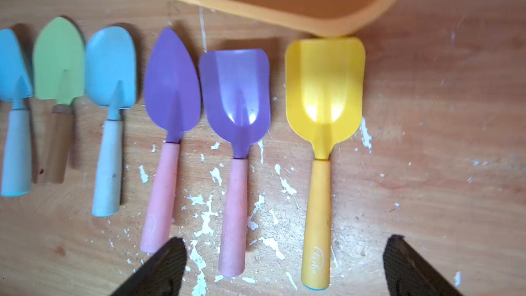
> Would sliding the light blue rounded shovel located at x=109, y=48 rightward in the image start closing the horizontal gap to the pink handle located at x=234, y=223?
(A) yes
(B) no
(A)
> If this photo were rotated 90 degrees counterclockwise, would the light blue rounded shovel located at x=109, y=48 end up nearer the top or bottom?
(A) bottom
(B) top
(A)
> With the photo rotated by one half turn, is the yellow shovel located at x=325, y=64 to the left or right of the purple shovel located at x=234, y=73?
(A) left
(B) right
(A)
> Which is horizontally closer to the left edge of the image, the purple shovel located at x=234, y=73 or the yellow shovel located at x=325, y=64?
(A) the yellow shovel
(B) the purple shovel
(B)
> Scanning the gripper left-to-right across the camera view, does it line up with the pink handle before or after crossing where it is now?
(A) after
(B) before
(B)
